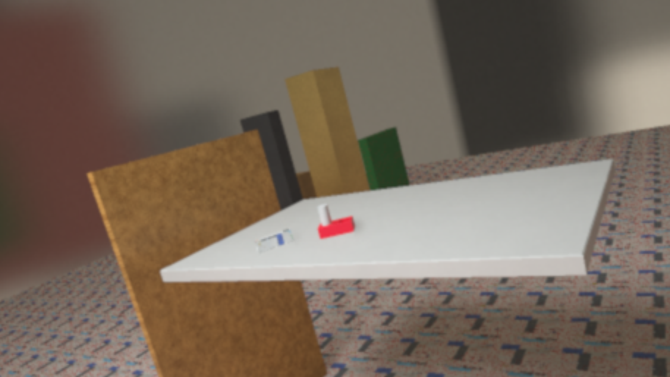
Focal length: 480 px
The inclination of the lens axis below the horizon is 9 deg.
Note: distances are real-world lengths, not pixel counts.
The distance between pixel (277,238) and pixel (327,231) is 4.7 inches.
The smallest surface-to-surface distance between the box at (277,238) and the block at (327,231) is 2.6 inches.
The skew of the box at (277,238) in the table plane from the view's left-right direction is 23 deg.
